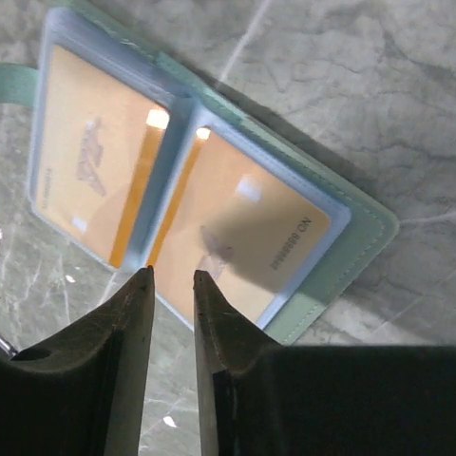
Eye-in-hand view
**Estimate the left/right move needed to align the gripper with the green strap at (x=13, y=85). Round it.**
Left: 0.08 m

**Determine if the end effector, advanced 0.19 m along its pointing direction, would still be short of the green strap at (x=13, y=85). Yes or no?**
No

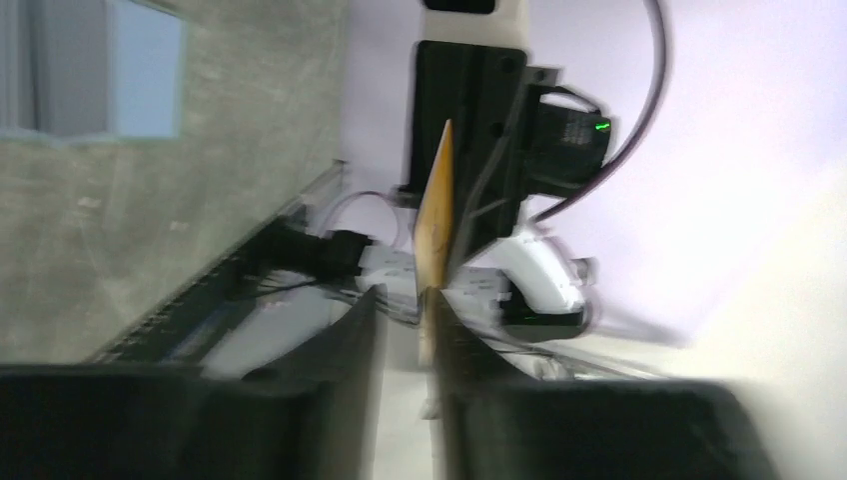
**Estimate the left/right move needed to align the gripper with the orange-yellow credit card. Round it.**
Right: 0.01 m

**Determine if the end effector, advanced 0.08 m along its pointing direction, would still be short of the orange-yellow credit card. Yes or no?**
No

